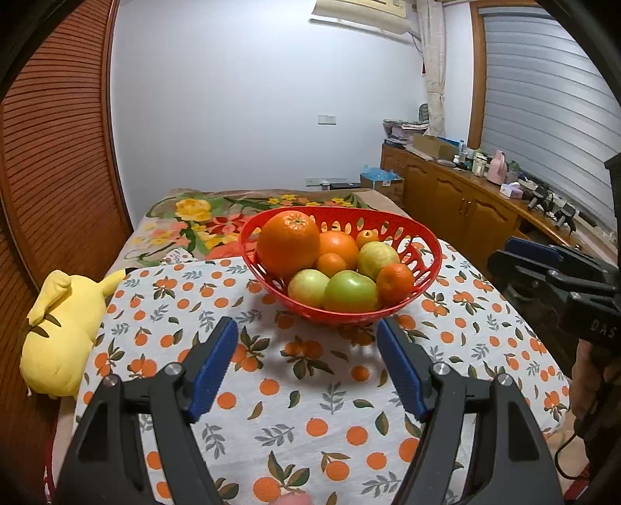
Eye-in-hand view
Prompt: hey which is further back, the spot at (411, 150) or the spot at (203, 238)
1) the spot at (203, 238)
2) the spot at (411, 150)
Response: 2)

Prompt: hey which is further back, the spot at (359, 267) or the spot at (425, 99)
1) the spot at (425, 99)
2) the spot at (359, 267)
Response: 1)

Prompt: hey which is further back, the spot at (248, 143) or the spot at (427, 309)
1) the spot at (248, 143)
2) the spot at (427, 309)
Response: 1)

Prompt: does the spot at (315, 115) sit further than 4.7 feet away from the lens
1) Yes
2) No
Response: 1)

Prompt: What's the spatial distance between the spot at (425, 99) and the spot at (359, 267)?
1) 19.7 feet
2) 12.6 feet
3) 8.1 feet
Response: 3)

